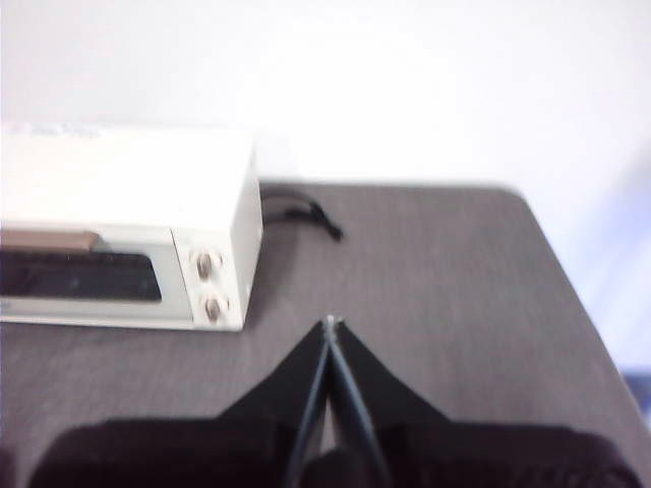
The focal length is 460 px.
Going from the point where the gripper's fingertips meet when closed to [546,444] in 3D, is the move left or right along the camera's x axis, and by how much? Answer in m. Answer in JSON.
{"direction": "right", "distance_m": 0.026}

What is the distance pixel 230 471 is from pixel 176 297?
0.556 meters

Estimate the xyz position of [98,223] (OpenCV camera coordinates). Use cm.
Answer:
(-25.2, -2.1, 49.3)

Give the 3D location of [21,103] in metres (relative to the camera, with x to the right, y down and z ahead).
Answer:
(-0.548, -0.246, 0.807)

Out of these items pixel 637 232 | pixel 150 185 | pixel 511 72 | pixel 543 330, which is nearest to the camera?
pixel 150 185

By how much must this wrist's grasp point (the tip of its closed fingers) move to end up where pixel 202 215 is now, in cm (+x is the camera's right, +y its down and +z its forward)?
(-14.5, -5.7, 37.5)

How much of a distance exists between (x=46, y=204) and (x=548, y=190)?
0.887 m

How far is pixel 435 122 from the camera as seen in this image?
33.61 inches

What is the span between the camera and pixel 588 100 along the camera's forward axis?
2.693 ft

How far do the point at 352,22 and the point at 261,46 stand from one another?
15.2 cm

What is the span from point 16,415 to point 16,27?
0.591 metres

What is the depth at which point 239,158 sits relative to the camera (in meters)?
0.602

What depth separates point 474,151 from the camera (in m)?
0.897

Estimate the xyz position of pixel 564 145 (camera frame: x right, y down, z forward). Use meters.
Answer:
(0.441, -0.186, 0.883)

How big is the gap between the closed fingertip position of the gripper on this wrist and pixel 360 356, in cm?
2.8

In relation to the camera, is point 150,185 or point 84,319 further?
point 84,319

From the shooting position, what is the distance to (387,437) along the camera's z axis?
6.7cm

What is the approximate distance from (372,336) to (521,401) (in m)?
0.208

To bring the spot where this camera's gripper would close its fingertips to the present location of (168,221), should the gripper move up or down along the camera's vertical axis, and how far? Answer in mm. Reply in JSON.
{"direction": "up", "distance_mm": 49}

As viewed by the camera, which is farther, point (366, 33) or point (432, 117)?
point (432, 117)

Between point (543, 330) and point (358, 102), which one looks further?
point (358, 102)

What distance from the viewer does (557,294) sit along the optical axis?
2.428 ft

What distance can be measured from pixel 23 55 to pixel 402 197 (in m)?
0.702

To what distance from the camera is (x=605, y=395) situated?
1.990 feet

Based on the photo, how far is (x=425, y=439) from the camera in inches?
2.18

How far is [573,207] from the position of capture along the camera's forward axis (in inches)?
38.71

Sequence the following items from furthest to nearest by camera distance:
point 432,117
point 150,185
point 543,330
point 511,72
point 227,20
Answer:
point 432,117, point 511,72, point 227,20, point 543,330, point 150,185
